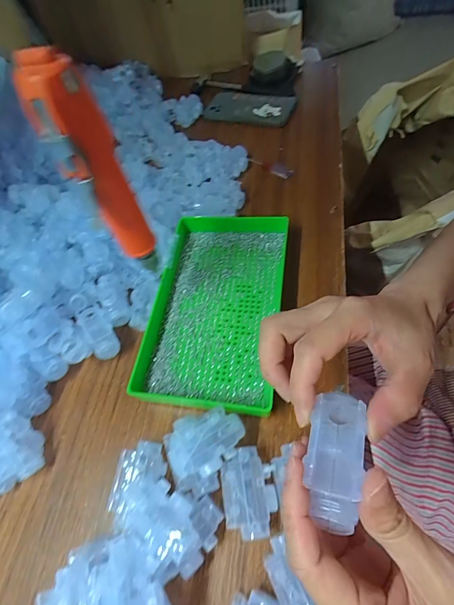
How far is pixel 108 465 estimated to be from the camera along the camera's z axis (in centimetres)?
34.0

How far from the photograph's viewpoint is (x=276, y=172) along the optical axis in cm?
50.5

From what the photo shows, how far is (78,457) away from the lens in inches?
13.59

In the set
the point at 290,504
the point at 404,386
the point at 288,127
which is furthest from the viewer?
the point at 288,127

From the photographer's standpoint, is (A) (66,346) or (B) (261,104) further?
(B) (261,104)

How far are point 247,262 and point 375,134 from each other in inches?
19.58

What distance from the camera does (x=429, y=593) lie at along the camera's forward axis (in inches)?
5.79

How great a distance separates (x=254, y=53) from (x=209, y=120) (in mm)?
169

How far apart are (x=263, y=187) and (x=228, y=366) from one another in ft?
0.96

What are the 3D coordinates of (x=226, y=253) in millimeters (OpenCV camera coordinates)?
(0, -65, 434)

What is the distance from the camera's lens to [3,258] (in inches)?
16.84

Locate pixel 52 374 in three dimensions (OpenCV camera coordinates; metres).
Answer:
(-0.199, 0.082, 0.373)

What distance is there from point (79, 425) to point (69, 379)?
59 mm

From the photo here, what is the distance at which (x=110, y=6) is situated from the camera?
57.2 cm

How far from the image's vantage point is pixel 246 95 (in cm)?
59.9

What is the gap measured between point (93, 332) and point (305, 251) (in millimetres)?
279

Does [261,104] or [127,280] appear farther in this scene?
[261,104]

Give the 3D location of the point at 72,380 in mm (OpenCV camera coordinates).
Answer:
(-187, 94, 394)

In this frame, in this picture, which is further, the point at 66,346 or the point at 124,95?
the point at 124,95

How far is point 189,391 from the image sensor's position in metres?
0.35

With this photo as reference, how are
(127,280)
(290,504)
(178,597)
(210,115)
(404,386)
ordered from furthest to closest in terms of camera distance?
(210,115)
(127,280)
(178,597)
(404,386)
(290,504)

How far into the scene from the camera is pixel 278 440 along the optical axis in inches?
12.85

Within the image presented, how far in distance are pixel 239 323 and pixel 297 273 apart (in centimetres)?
9.9
